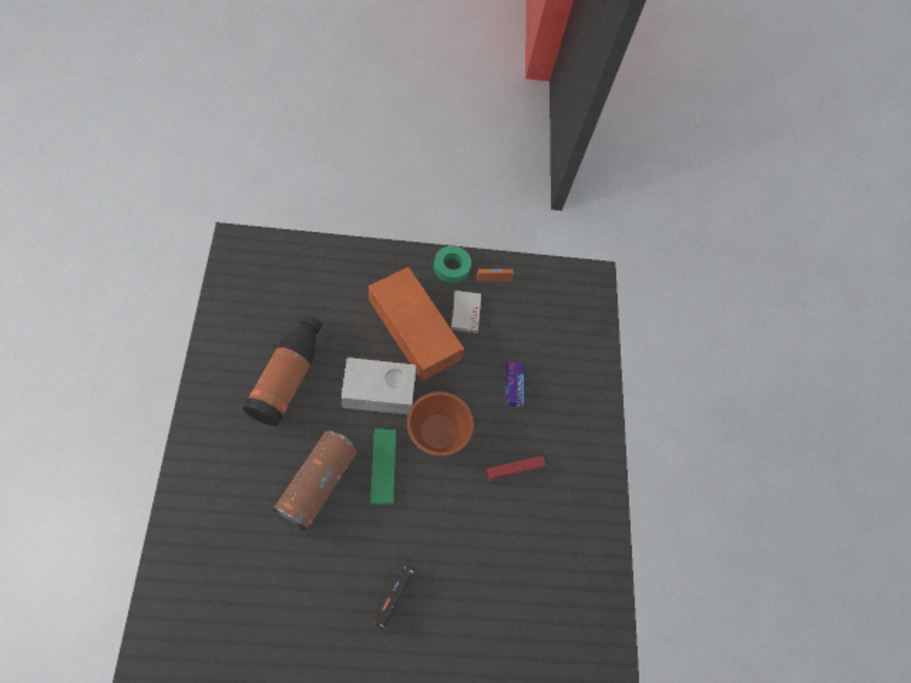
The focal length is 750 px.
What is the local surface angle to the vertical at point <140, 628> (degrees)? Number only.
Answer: 90
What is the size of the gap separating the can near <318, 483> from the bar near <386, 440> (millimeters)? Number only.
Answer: 24
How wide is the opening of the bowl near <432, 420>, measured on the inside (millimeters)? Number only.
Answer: 87
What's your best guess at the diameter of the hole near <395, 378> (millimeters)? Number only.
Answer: 32
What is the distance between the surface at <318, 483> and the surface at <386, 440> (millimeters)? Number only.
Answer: 124
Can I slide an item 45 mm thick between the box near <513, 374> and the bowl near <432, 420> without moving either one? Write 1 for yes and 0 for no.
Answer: 1
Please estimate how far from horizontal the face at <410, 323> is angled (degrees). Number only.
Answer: 0
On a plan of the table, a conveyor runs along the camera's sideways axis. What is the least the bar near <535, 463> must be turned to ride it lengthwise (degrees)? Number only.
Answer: 15
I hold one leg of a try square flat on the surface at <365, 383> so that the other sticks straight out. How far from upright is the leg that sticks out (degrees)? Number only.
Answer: 0
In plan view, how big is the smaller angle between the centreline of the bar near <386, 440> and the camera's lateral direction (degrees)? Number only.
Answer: 90
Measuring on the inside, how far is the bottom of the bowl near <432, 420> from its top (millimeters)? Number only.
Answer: 36
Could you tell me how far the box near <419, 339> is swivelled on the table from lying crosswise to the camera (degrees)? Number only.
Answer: 58
